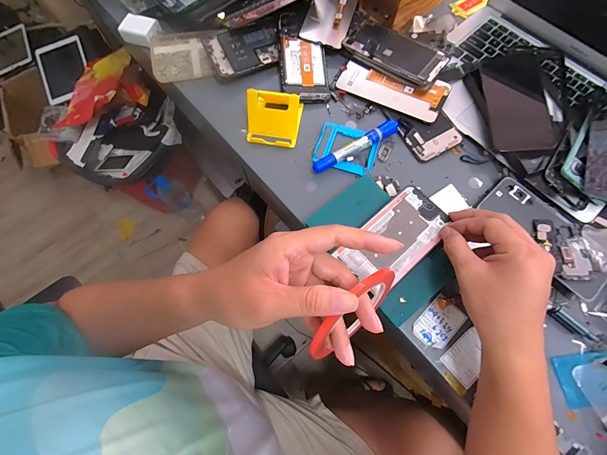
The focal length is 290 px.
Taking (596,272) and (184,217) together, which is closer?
(596,272)

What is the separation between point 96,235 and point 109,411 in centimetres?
114.6

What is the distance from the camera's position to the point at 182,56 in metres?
0.464

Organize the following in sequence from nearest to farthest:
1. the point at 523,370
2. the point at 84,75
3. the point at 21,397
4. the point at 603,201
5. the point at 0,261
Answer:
the point at 21,397 → the point at 523,370 → the point at 603,201 → the point at 84,75 → the point at 0,261

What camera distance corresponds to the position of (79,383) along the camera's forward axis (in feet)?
0.733

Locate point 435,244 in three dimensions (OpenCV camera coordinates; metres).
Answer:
(0.158, 0.020, 0.349)

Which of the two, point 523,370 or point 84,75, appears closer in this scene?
point 523,370

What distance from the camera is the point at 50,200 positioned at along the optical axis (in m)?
1.196

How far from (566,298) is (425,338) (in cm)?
17.6

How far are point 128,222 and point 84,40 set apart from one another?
0.710 meters

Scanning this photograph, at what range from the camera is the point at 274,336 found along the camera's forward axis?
1.023 metres

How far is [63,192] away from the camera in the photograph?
1.200 metres

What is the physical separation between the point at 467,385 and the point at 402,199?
22.1 cm

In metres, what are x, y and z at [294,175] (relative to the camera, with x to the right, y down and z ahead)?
(-0.012, -0.072, 0.407)

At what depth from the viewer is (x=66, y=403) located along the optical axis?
0.670 feet

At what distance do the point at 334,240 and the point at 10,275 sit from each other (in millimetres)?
1434

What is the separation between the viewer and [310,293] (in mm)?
222

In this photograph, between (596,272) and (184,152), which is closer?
(596,272)

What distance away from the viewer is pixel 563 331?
33.8cm

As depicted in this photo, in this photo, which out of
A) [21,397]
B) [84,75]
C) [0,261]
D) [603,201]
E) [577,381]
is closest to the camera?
[21,397]

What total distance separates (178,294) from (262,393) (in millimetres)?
433

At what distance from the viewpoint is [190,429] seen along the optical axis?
0.866 feet

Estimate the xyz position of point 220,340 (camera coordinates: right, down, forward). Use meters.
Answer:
(-0.158, 0.215, 0.555)
